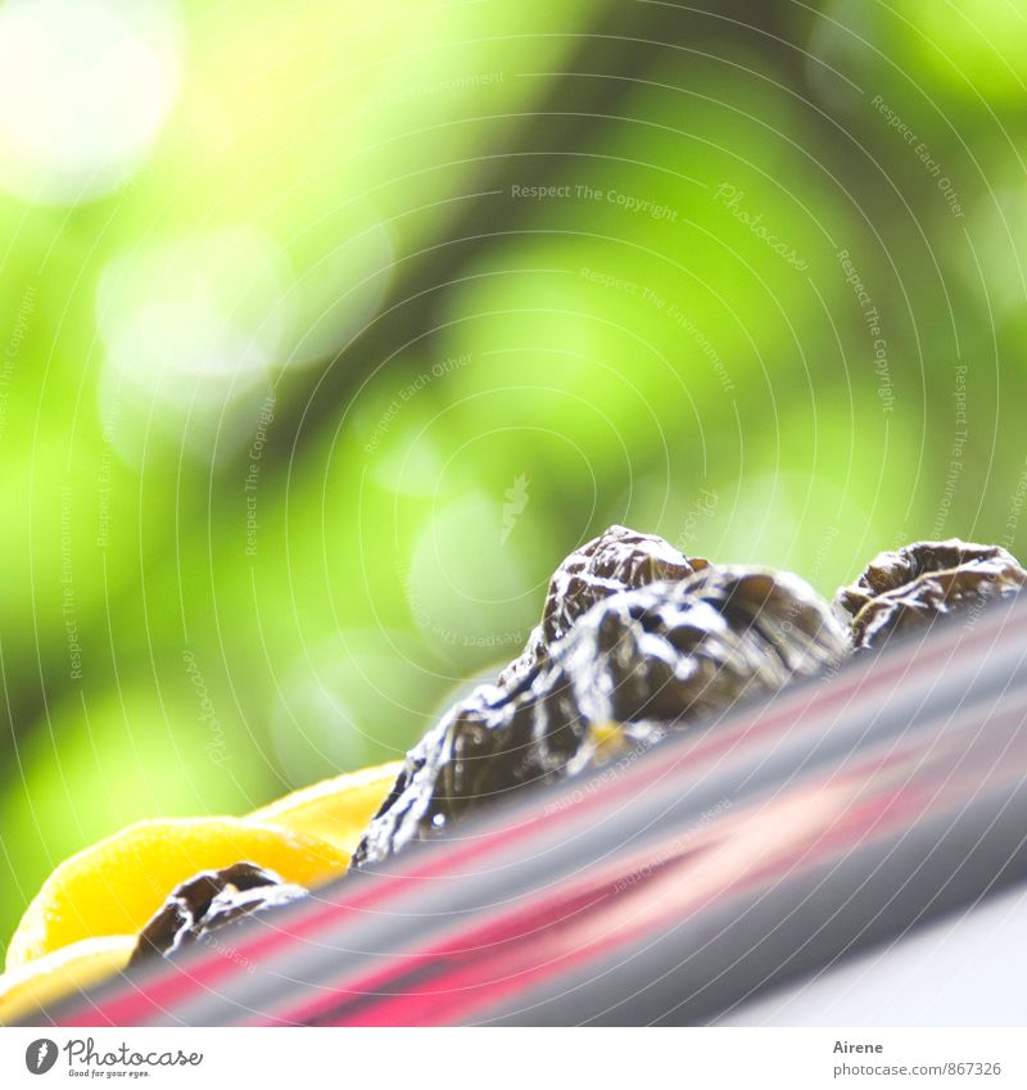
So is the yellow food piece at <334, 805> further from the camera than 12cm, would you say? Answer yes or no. yes
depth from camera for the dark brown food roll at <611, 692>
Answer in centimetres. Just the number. 19.7
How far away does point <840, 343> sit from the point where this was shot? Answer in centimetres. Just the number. 25.3
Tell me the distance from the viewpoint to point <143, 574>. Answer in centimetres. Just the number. 28.4
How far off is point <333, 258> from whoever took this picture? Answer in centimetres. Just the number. 27.1
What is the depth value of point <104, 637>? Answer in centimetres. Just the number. 29.0
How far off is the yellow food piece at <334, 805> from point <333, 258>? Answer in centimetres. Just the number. 9.6
